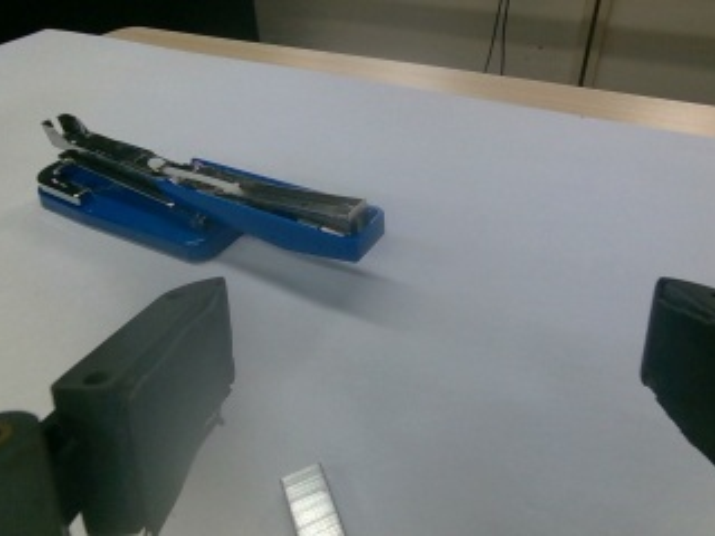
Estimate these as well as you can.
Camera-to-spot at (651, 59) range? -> 119.4 centimeters.
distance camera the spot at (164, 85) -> 41.5 centimeters.
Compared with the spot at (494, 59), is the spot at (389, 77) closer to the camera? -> Yes.
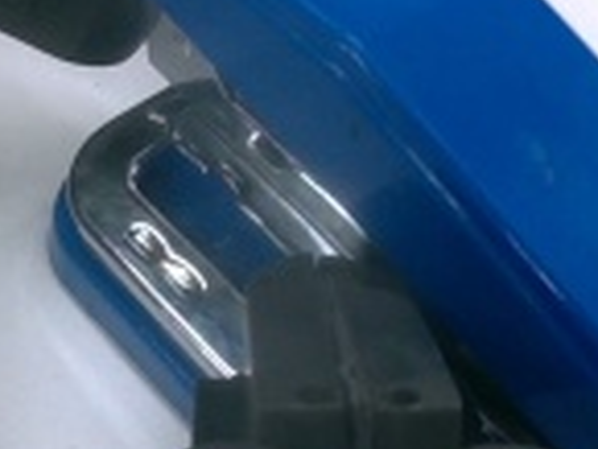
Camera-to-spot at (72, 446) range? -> 11.6 centimeters.
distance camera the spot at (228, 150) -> 11.7 centimeters.
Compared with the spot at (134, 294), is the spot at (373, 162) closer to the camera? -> Yes.
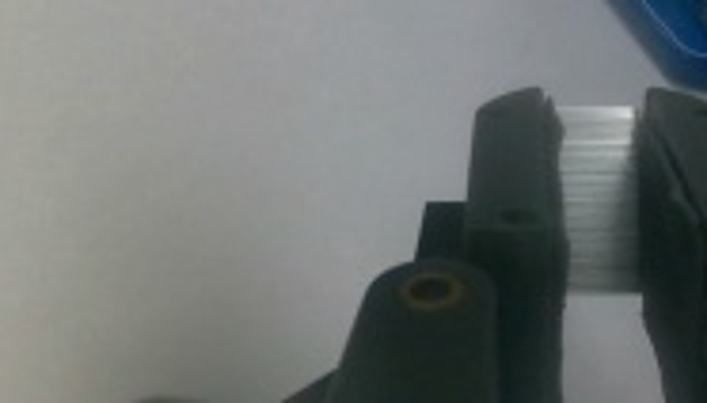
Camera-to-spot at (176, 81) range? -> 21.2 centimeters.
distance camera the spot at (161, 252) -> 19.8 centimeters.
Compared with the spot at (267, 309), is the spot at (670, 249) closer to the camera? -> Yes.
